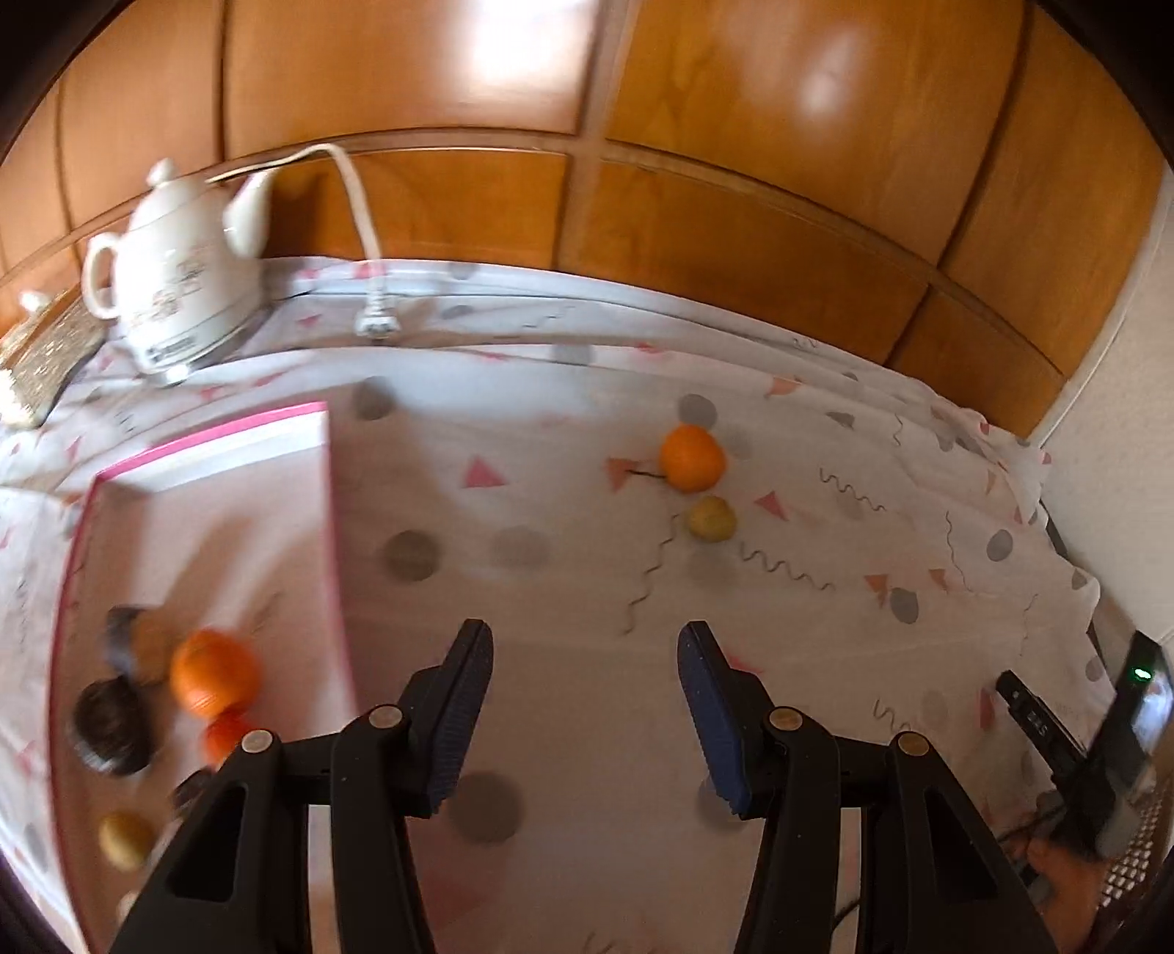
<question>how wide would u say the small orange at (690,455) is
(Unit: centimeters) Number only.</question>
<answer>3.8</answer>
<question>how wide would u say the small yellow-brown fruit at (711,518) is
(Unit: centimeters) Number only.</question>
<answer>2.7</answer>
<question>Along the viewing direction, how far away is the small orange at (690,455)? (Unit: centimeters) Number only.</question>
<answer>24.8</answer>
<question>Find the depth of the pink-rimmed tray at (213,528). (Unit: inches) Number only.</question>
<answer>7.3</answer>
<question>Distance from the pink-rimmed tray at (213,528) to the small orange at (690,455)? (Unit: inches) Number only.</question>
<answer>10.7</answer>
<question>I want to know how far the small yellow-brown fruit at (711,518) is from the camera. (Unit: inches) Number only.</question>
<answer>9.3</answer>
